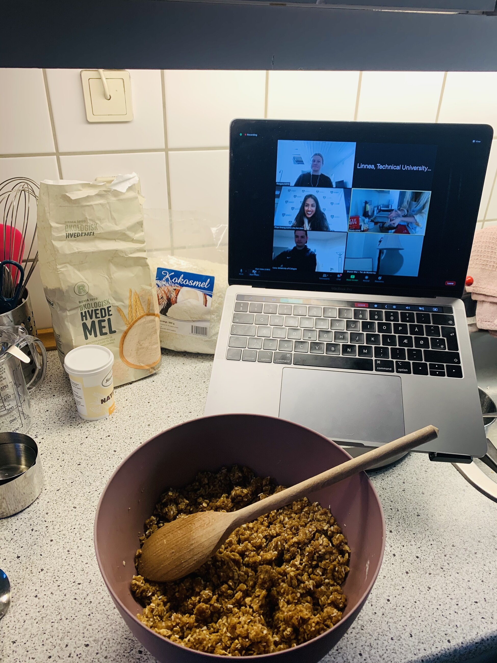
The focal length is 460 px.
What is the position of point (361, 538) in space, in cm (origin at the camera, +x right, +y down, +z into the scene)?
(11, 20, 45)

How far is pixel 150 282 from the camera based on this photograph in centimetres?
79

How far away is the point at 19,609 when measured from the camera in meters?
0.47

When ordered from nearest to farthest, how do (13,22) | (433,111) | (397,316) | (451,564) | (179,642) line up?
(13,22)
(179,642)
(451,564)
(397,316)
(433,111)

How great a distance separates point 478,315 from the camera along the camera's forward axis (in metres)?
0.88

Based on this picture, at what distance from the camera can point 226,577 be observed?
0.46 meters

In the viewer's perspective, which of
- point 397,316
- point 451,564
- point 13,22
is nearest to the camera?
point 13,22

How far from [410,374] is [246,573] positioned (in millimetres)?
376

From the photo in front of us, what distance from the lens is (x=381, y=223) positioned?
2.42 feet

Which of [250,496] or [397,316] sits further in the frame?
[397,316]

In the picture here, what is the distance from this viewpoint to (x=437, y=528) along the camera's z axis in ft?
1.86

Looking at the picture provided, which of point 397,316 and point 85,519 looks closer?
point 85,519

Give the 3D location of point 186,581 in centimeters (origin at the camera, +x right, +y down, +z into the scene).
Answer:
(-6, 25, 46)

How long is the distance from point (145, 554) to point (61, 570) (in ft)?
0.42

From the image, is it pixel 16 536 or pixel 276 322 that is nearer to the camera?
pixel 16 536

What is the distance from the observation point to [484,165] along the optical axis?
689mm

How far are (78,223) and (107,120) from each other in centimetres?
25

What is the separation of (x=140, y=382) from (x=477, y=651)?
0.60 m

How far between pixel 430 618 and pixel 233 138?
664 millimetres

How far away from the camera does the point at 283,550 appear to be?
48 centimetres

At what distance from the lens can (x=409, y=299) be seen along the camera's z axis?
77 centimetres

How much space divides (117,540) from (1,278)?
1.54 ft

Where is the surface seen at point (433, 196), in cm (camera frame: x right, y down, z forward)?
(29, -21, 72)
